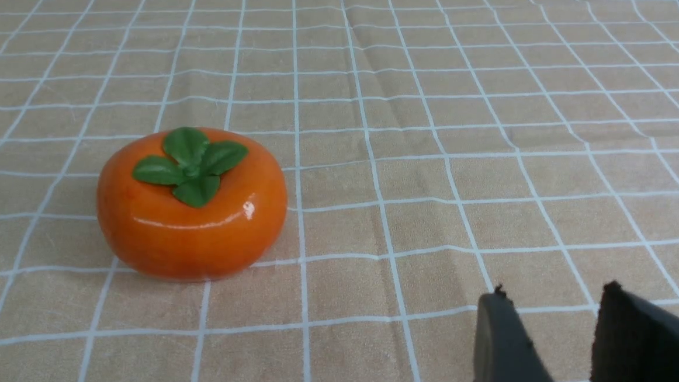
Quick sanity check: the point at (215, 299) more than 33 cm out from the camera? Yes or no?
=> No
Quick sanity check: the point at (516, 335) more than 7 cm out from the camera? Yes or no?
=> Yes
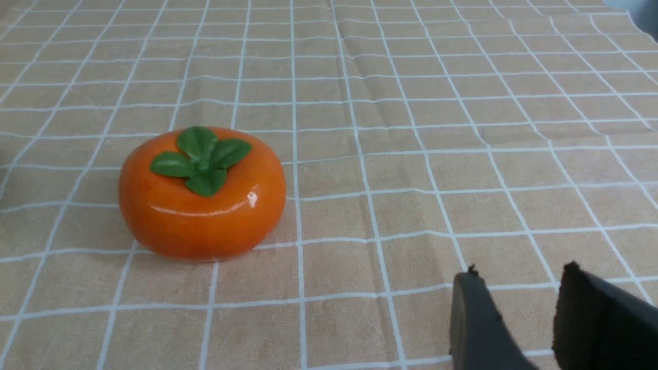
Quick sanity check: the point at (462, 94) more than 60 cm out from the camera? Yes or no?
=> No
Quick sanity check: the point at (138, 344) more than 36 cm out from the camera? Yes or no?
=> No
